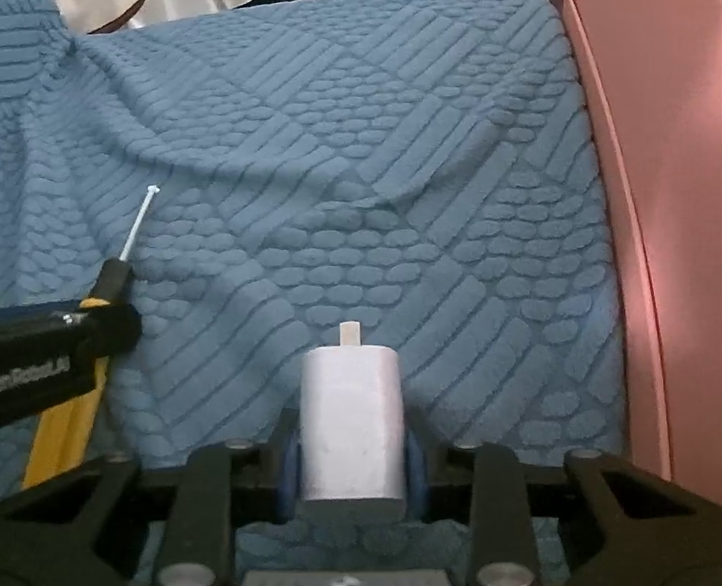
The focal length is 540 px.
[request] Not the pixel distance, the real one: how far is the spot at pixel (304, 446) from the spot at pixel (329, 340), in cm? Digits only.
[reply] 8.1
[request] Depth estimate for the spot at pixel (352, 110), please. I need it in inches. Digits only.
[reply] 10.4
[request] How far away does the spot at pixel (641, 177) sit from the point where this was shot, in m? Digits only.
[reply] 0.172
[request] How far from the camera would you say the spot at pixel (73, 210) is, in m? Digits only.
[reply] 0.259
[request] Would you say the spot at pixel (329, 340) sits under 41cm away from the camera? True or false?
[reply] true
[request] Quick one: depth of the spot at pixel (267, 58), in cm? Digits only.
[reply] 30.2
